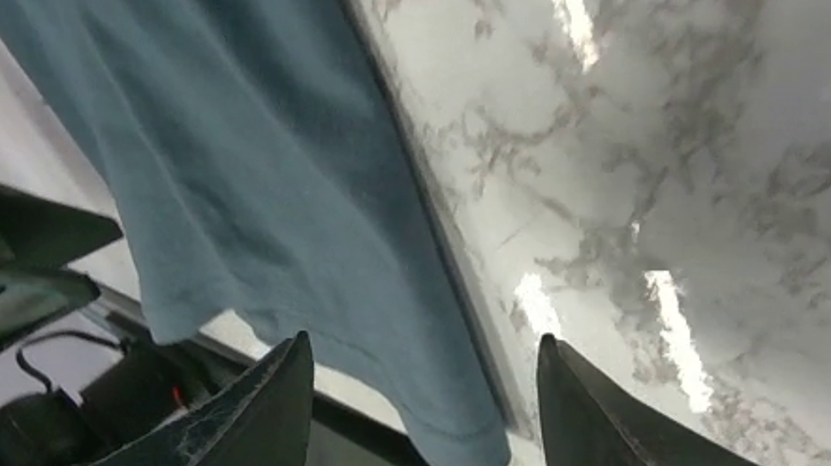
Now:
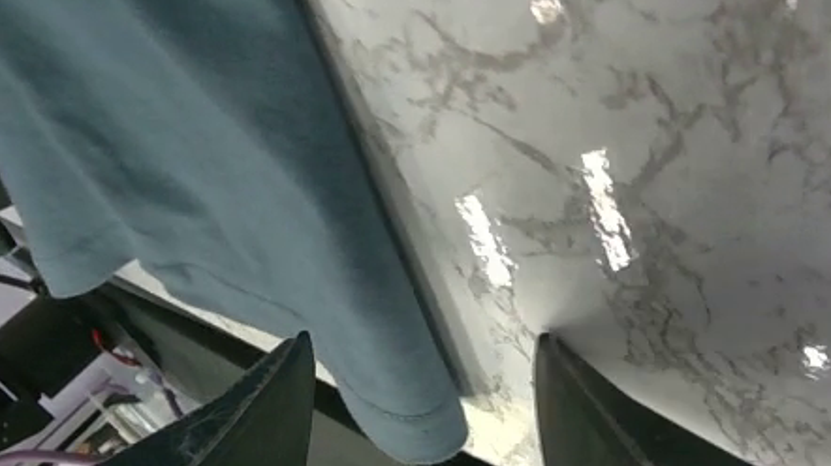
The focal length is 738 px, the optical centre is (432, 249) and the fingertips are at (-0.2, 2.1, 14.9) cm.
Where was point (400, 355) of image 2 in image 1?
[453, 379]
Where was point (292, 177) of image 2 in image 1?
[373, 226]
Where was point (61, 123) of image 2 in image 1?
[189, 188]
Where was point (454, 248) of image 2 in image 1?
[498, 289]
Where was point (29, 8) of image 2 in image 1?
[175, 100]
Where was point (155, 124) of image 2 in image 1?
[261, 190]
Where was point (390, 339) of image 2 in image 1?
[445, 364]
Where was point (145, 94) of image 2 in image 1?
[260, 167]
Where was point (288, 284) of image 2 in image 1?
[362, 325]
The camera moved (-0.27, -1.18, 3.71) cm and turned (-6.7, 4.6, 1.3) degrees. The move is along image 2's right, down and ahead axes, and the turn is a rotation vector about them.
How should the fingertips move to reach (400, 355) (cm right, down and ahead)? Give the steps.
Match in image 1: (453, 379)
Lens distortion: small
Corrected for the turn = (453, 379) rotated by (6.7, -4.6, -1.3) degrees = (396, 292)
Disparity in y = 292 − 355 = -63 px
Pixels from centre = 292 − 249 = 43 px
Depth = (focal length × move down − pixels from centre × move ahead) ÷ disparity = (738 × (-1.18) − 43 × 3.71) ÷ (-63) = (-870.84 − 159.53) ÷ (-63) = -1030.37 ÷ (-63) = 16.4 cm
Right of the camera = (x − centre x) × depth ÷ focal length = (400 − 432) × 16.4 ÷ 738 = -0.7 cm
Down from the camera = (y − centre y) × depth ÷ focal length = (355 − 249) × 16.4 ÷ 738 = 2.4 cm
From the fingertips = (right, down, depth) − fingertips = (-0.7, 2.4, 16.4) − (-0.2, 2.1, 14.9) = (-0.5, 0.3, 1.5) cm
If I closed now, would that point be between the fingertips? maybe
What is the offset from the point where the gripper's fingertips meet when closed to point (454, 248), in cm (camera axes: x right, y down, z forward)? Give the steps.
Match in image 1: (498, 289)
Lens distortion: small
Corrected for the turn = (498, 289) rotated by (6.7, -4.6, -1.3) degrees = (438, 202)
Disparity in y = 202 − 248 = -46 px
Pixels from centre = 202 − 249 = -47 px
Depth = (focal length × move down − pixels from centre × move ahead) ÷ disparity = (738 × (-1.18) − (-47) × 3.71) ÷ (-46) = (-870.84 − (-174.37)) ÷ (-46) = -696.47 ÷ (-46) = 15.1 cm
Right of the camera = (x − centre x) × depth ÷ focal length = (454 − 432) × 15.1 ÷ 738 = 0.5 cm
Down from the camera = (y − centre y) × depth ÷ focal length = (248 − 249) × 15.1 ÷ 738 = 0.0 cm
From the fingertips = (right, down, depth) − fingertips = (0.5, 0.0, 15.1) − (-0.2, 2.1, 14.9) = (0.7, -2.1, 0.2) cm
If I closed now, would that point be between the fingertips? no
